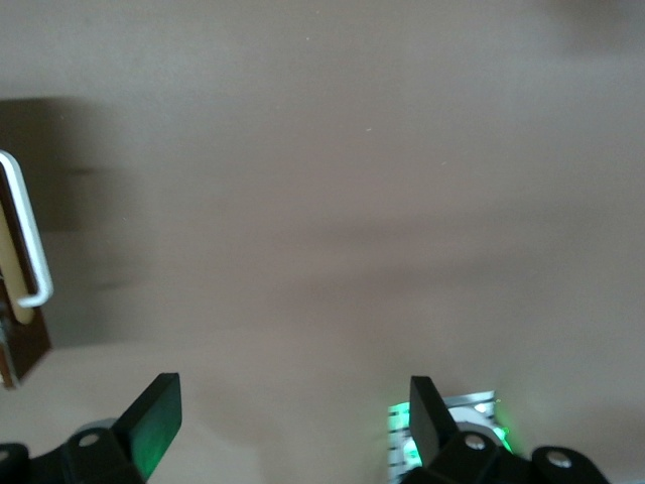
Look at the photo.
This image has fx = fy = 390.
(1) You're looking through the wrist camera. How would you move to aim straight at the handle? Answer in a sentence.
Solution: Move 29.9 cm left and 10.8 cm up.
(2) Give the along-axis distance from the fingertip plane to the handle. Tell me briefly.
Solution: 24.0 cm ahead.
